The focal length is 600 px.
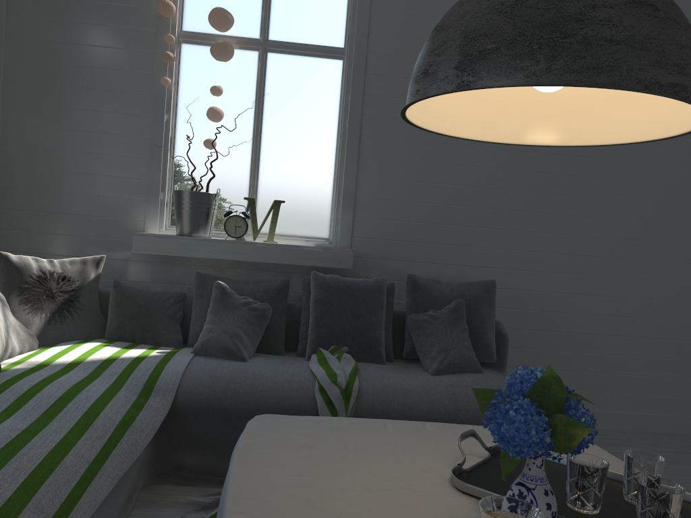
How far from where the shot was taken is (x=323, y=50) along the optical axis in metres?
4.34

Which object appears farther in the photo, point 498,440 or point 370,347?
point 370,347

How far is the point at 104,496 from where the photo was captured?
7.45 ft

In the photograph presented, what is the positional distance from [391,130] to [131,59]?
6.25ft

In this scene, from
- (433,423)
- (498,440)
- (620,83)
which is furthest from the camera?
(433,423)

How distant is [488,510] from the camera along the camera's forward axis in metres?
0.97

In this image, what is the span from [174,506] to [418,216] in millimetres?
2591

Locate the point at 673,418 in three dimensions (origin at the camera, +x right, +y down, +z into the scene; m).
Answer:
(2.55, 1.16, 4.66)

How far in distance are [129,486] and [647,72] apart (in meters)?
2.61

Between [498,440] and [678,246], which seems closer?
[498,440]

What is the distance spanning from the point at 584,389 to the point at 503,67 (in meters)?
4.14

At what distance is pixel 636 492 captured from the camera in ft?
4.78

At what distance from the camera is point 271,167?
173 inches

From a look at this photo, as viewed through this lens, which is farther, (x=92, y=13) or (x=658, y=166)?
(x=658, y=166)

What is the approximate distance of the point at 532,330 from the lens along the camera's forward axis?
455 cm

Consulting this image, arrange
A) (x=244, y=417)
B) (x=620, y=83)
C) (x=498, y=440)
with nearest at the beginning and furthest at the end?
1. (x=620, y=83)
2. (x=498, y=440)
3. (x=244, y=417)

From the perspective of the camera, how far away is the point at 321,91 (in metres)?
4.38

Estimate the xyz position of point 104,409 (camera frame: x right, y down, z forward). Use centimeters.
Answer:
(-105, 61, 260)

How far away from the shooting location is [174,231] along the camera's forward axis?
431 centimetres

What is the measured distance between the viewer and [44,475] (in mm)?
1939

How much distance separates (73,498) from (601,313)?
3885 mm

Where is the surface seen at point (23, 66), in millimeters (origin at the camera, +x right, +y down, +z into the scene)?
(-2228, -1410, 4146)

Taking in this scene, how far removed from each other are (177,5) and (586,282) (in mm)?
3618
